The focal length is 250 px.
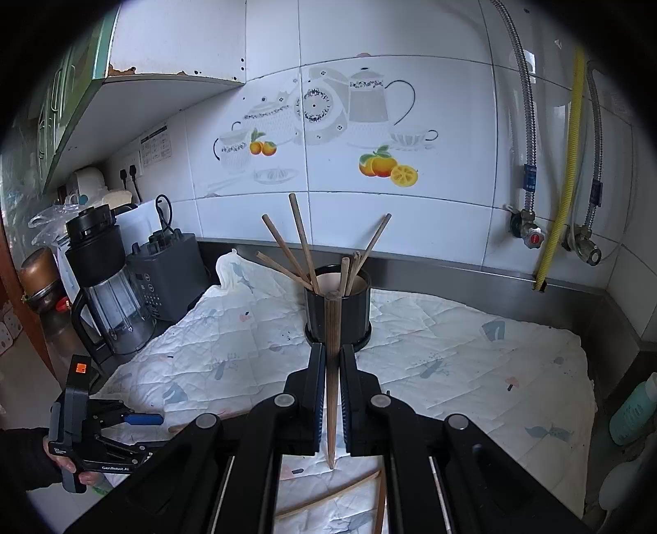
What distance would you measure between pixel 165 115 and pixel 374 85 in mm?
456

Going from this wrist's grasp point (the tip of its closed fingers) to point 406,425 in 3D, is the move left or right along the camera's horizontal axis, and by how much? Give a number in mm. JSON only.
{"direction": "right", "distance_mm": 22}

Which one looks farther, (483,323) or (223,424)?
(483,323)

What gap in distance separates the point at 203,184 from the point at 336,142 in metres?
0.313

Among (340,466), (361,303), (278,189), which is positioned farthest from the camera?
(278,189)

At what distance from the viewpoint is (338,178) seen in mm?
376

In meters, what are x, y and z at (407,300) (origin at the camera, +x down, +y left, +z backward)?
(0.027, -0.126, -0.398)

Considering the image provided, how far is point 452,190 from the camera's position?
32.1cm

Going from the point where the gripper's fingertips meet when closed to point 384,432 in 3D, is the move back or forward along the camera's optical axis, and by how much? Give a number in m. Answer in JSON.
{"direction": "back", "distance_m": 0.060}

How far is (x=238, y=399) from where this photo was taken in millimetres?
286

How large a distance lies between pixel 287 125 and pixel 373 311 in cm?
34.6

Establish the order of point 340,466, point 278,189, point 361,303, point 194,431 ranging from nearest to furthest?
point 194,431 → point 340,466 → point 361,303 → point 278,189

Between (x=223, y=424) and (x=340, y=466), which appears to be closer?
(x=223, y=424)

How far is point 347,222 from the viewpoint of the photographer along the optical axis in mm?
409

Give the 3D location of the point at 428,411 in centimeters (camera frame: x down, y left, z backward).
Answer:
(15.3, -11.7, -25.7)

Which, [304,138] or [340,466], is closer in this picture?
[340,466]

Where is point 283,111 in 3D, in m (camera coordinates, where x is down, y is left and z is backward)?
(-0.283, 0.076, -0.344)

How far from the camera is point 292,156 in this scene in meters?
0.382

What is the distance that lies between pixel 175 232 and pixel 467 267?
0.540 meters

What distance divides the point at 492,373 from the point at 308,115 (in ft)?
1.556

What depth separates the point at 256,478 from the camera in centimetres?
4.6

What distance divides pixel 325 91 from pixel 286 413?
16.17 inches

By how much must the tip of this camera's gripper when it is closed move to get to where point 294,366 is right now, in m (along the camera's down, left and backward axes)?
(0.080, 0.050, -0.207)

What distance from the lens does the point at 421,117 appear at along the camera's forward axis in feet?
0.934

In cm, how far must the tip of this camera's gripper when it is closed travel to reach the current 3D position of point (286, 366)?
23.0

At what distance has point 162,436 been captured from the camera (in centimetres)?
22.1

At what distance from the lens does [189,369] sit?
1.065 feet
